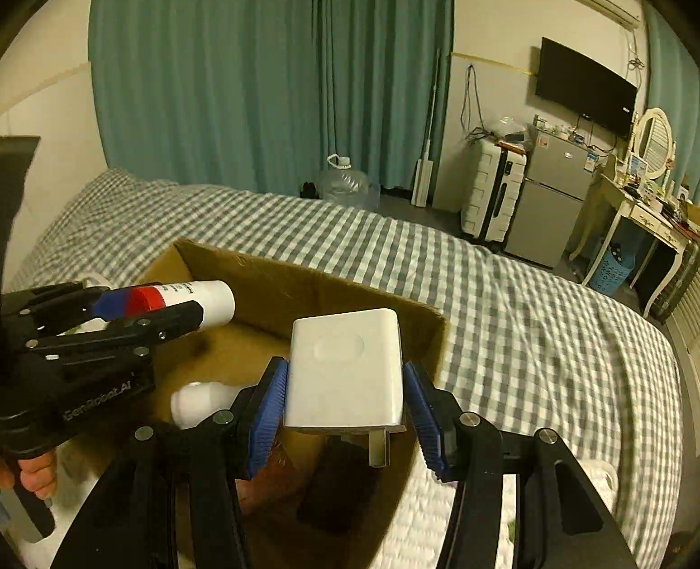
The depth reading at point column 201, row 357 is 9.7 inches.
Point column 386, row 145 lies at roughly 73.7 inches from the camera.
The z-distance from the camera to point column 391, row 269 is 12.5 inches.
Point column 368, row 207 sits 64.1 inches from the camera.
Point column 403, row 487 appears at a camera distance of 3.8 inches.
